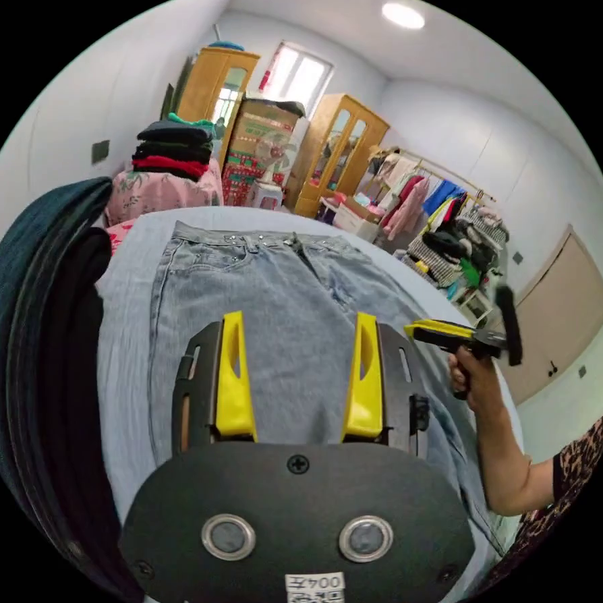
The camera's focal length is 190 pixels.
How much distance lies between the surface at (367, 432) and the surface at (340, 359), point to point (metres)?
Approximately 0.173 metres.
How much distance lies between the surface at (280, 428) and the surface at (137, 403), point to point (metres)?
Approximately 0.134 metres.
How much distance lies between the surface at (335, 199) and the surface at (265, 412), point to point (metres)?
Approximately 2.838 metres.
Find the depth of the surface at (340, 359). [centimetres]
Approximately 22.6 centimetres.
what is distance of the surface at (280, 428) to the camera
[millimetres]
Approximately 150 millimetres.
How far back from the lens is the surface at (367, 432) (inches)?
Approximately 2.2 inches.
